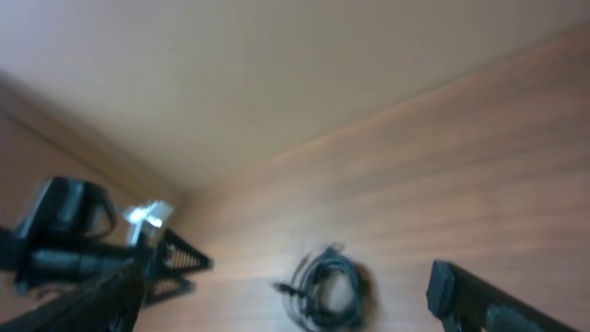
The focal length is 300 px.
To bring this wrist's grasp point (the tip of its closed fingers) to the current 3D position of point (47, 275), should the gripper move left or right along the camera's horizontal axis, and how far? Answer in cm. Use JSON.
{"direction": "left", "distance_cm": 27.4}

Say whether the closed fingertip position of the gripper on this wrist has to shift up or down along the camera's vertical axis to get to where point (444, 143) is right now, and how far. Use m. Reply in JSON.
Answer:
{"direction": "up", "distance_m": 0.074}

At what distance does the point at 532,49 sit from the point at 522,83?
8.4 centimetres

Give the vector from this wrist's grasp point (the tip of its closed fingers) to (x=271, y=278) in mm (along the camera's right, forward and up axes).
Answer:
(-40, 495, -189)

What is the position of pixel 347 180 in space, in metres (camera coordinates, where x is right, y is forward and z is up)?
(0.115, 0.626, -0.031)

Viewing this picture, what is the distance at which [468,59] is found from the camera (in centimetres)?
58.2

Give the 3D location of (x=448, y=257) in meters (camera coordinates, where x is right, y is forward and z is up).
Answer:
(0.214, 0.407, -0.126)

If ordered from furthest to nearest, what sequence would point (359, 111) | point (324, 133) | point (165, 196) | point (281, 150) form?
point (165, 196), point (281, 150), point (324, 133), point (359, 111)

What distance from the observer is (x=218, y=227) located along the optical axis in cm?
83.9

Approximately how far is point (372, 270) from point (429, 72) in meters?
0.420

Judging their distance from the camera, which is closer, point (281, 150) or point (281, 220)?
point (281, 220)

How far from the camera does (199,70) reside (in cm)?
72.4

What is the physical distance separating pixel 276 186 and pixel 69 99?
0.688 metres

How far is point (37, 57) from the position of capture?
786mm

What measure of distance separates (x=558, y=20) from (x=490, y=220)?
0.383m

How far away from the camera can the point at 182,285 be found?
0.458 meters

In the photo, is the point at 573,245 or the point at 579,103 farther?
the point at 579,103

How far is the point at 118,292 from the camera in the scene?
0.079 metres

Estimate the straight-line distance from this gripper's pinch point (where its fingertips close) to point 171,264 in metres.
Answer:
0.341

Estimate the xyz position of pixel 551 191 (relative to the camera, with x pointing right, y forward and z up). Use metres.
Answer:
(0.331, 0.376, -0.033)

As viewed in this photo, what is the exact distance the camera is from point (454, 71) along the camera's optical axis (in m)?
0.605

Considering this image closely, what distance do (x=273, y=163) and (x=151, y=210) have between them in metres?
0.454

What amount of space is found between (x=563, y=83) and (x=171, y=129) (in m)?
0.911

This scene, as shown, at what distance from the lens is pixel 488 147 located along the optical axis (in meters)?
0.468

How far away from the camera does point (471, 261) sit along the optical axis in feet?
1.265

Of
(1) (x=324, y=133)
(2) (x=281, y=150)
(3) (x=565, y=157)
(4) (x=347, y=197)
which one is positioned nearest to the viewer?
(3) (x=565, y=157)

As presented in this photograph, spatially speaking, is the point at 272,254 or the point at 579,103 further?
the point at 272,254
